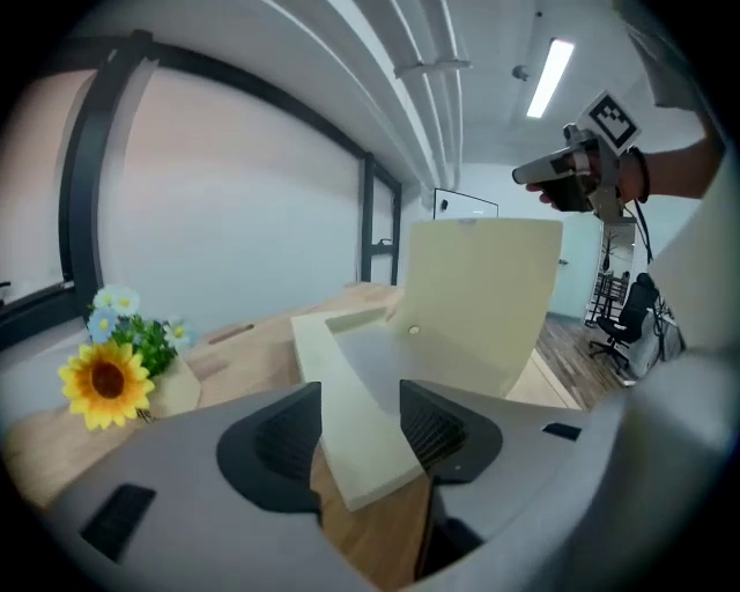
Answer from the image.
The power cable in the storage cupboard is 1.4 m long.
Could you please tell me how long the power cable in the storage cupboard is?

The power cable is 1.4 m long.

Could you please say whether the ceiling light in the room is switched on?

Yes, the ceiling light is on and glowing bright white.

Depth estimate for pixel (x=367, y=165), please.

1.282 meters

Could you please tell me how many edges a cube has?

Twelve edges

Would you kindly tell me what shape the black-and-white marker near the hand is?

The marker is square.

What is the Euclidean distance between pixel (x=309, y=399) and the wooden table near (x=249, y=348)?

0.319 meters

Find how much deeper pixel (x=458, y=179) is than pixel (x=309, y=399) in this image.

1.949 meters

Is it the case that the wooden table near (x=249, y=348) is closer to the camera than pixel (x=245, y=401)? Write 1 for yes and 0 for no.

0

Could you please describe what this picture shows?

A fisheye view from a gripper shows an open, cream-coloured box-like object on a wooden table by a window, with artificial-looking flowers to the left and a person's arm holding a device at the upper right.

